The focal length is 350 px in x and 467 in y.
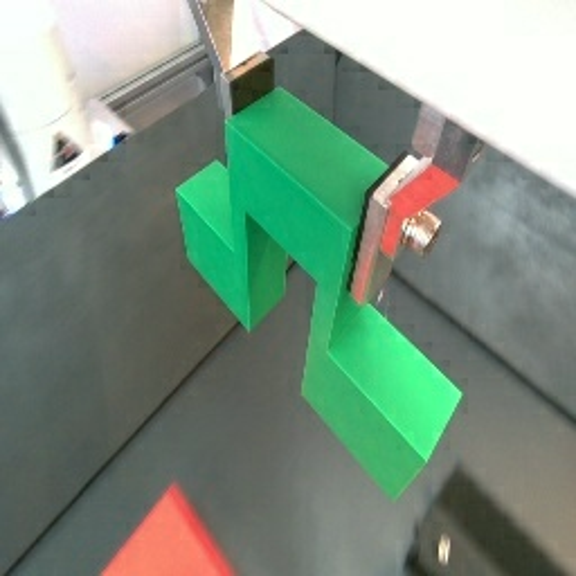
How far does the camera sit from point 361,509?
36.2cm

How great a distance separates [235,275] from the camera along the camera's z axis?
0.653 feet

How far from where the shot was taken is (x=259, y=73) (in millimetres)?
145

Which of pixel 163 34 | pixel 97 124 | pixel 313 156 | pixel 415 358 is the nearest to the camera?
pixel 313 156

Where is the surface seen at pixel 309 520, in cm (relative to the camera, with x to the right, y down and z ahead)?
(2.9, 17.6, 35.7)

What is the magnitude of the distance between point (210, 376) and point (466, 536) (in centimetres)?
30.2

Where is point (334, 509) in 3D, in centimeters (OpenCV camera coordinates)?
(5.5, 17.0, 36.2)

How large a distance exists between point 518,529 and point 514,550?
1.6 cm

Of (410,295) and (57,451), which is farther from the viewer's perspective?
(410,295)

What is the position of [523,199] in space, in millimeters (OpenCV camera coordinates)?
(298, -85, 430)

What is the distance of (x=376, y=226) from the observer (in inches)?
4.39

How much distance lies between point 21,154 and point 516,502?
0.634 metres

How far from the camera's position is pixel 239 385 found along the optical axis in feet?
1.402

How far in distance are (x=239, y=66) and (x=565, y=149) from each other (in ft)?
0.383

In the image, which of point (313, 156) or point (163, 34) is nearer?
point (313, 156)

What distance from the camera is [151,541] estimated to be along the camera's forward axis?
299 millimetres

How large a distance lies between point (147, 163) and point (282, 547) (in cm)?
33.5

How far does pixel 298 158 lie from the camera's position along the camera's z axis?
13.4 centimetres

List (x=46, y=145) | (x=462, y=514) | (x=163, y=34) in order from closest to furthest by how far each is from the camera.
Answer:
1. (x=462, y=514)
2. (x=46, y=145)
3. (x=163, y=34)

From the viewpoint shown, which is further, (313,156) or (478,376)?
(478,376)

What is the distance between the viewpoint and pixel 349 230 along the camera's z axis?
116mm

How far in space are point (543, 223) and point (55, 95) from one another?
59.5cm

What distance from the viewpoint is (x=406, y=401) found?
0.498 ft
